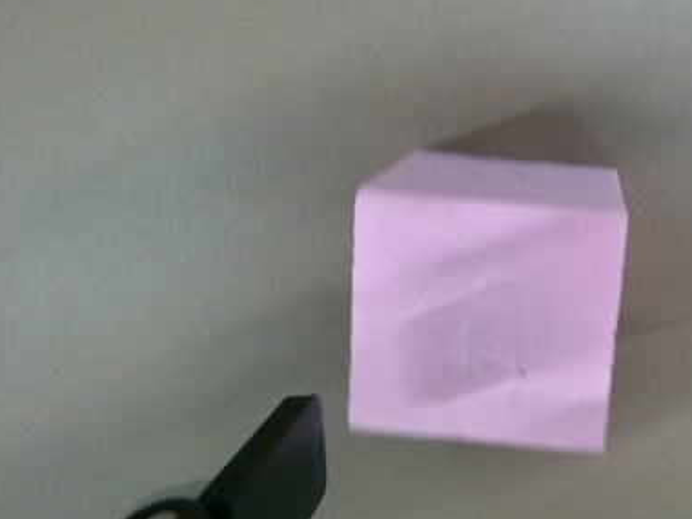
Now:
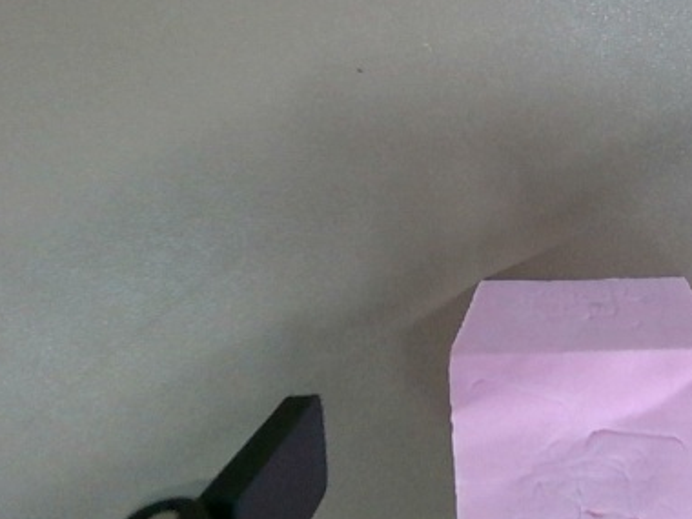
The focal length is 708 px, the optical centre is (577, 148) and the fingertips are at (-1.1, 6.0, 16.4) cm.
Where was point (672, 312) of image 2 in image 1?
[590, 187]
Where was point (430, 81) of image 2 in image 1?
out of view
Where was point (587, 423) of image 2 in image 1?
[483, 272]
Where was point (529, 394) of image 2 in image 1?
[430, 237]
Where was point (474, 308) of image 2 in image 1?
[401, 167]
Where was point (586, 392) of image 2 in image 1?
[486, 241]
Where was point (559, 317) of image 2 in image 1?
[477, 177]
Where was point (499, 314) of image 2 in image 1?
[421, 171]
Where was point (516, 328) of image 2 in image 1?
[431, 180]
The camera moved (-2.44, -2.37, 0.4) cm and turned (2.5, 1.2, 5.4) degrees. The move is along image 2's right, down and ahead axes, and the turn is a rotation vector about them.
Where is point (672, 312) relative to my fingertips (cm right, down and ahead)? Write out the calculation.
In image 1: (590, 187)
Lens distortion: small
Corrected for the turn = (590, 187) rotated by (-2.5, -1.2, -5.4) degrees = (580, 217)
Parallax in y = 217 - 312 = -95 px
Pixels from centre = 217 - 148 = 69 px
Depth = (focal length * move down - pixels from centre * move ahead) / parallax = (708 * (-2.37) - 69 * 0.4) / (-95) = (-1677.96 - 27.6) / (-95) = -1705.56 / (-95) = 18.0 cm
Right of the camera = (x - centre x) * depth / focal length = (672 - 577) * 18.0 / 708 = 2.4 cm
Down from the camera = (y - centre y) * depth / focal length = (312 - 148) * 18.0 / 708 = 4.2 cm
Offset = (right, down, depth) - fingertips = (2.4, 4.2, 18.0) - (-1.1, 6.0, 16.4) = (3.5, -1.8, 1.6) cm
Between the fingers? no
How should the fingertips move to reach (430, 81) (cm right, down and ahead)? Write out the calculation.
In image 1: out of view, so can't triangulate
Depth by eye ~ 20.8 cm
Right of the camera = (x - centre x) * depth / focal length = (430 - 577) * 20.8 / 708 = -4.3 cm
Down from the camera = (y - centre y) * depth / focal length = (81 - 148) * 20.8 / 708 = -2.0 cm
Offset = (right, down, depth) - fingertips = (-4.3, -2.0, 20.8) - (-1.1, 6.0, 16.4) = (-3.2, -8.0, 4.4) cm
Between the fingers? no
